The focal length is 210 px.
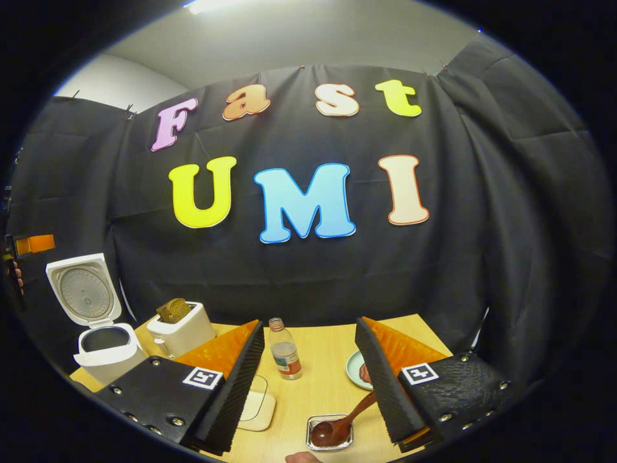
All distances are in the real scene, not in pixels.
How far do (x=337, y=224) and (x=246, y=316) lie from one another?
54.8 cm

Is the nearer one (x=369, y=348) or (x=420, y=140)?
(x=369, y=348)

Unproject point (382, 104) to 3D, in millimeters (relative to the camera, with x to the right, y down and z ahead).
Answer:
(337, -662, 732)

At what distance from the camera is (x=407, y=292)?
0.72m

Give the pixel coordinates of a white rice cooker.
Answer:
[106,350]

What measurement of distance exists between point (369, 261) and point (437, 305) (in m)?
0.38

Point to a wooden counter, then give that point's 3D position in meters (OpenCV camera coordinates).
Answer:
(318, 386), at (0.025, 0.423, 0.364)

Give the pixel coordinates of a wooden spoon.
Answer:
[340,424]

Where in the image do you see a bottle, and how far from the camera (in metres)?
[285,357], 0.375 metres

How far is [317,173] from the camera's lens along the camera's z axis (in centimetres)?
73.4

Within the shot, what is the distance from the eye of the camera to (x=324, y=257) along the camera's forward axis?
73.4 centimetres

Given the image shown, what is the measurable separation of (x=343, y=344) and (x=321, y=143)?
807mm

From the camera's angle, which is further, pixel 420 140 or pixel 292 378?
pixel 420 140

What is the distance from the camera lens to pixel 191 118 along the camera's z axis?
732 millimetres

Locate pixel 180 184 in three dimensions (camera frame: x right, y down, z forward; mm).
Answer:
(-544, -231, 735)

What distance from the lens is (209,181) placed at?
739 millimetres

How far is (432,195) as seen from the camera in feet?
2.34

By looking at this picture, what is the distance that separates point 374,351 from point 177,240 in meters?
0.88

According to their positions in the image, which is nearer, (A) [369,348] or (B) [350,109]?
(A) [369,348]

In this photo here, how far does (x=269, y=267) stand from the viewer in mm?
741

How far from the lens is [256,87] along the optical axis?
732 mm
